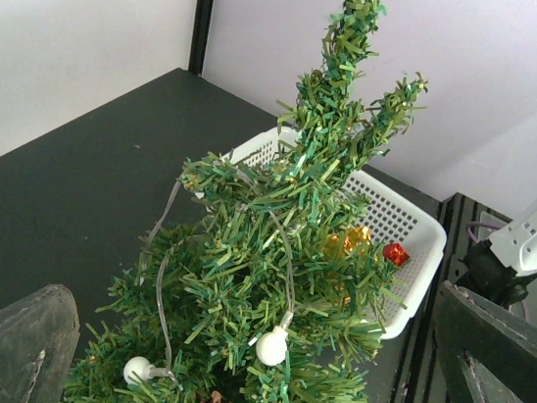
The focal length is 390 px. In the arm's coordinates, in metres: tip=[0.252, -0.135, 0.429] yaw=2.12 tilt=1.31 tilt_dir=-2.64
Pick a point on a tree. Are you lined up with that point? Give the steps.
Tree: pixel (268, 259)
Going straight down, the gripper lands: below the image
Offset right in the image ~ 0.018 m
Offset up in the image ~ 0.068 m
Image right, in the arm's axes = (cos(yaw), sin(yaw)) = (cos(2.12), sin(2.12)) = (-0.522, 0.853)
Image up, in the arm's axes = (-sin(yaw), cos(yaw)) = (-0.853, -0.522)
Move = offset right * image right + offset up * image up = 0.018 * (-0.522, 0.853) + 0.068 * (-0.853, -0.522) = (-0.067, -0.020) m
Goal = tip + move = (0.252, -0.135) + (-0.067, -0.020) = (0.185, -0.155) m
Length of the move = sqrt((-0.067)**2 + (-0.020)**2) = 0.070 m
Lined up (within 0.02 m)? 0.070 >= 0.02, so no
